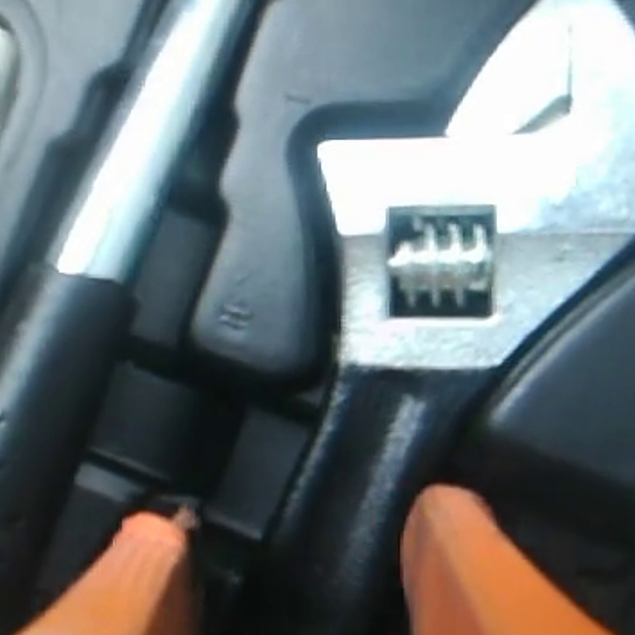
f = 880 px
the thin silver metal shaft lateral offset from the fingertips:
1.1 inches to the left
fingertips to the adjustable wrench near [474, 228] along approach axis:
0.7 inches
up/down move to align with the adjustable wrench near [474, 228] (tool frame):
1.6 inches up
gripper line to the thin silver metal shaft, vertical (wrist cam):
1.7 inches up
